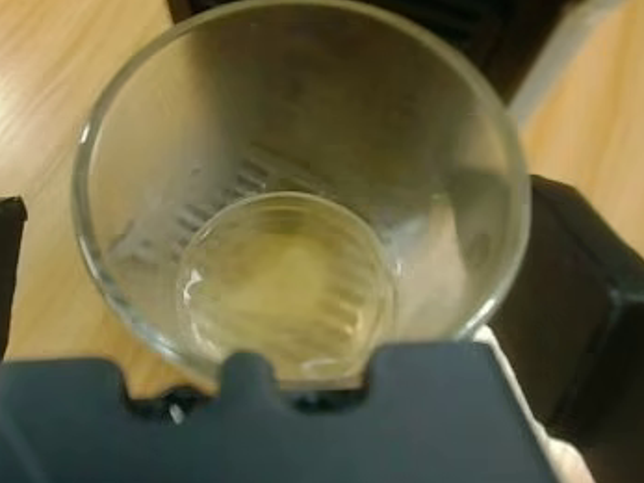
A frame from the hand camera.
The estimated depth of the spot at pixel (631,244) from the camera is 21.4 centimetres.
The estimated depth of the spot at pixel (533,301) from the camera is 9.9 centimetres.
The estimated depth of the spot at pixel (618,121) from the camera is 23.5 centimetres.
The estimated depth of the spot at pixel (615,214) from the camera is 21.8 centimetres.
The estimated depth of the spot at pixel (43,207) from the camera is 19.6 centimetres.
